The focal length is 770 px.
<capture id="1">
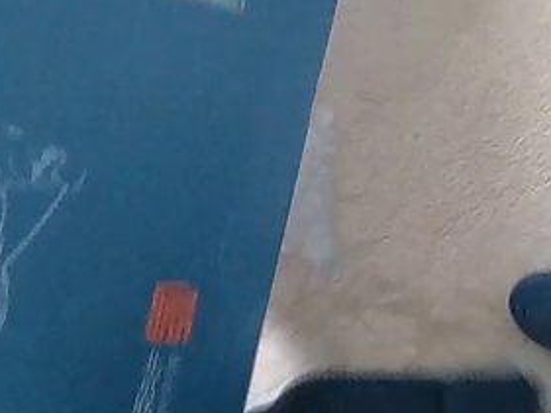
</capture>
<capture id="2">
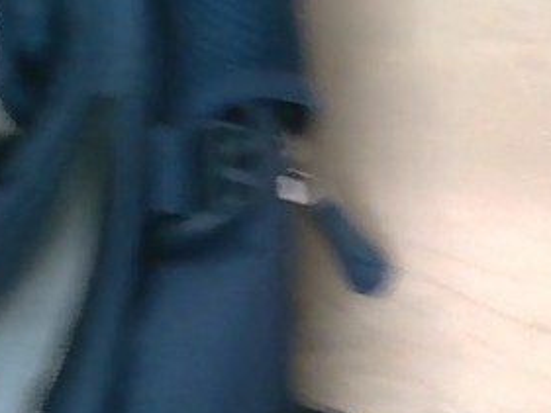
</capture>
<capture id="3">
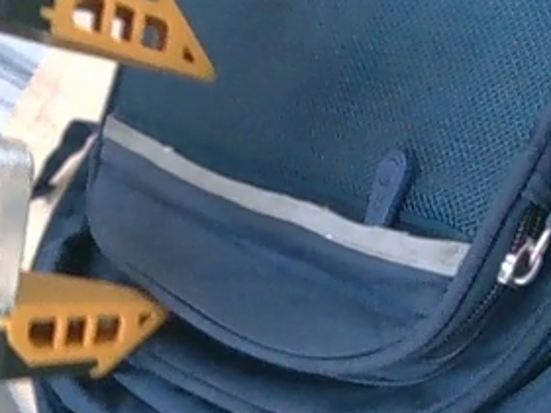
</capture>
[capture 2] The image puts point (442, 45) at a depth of two hundred twenty-five millimetres.
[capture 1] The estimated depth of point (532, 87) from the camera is one hundred twenty-eight millimetres.
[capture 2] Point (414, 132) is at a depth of two hundred twenty-six millimetres.
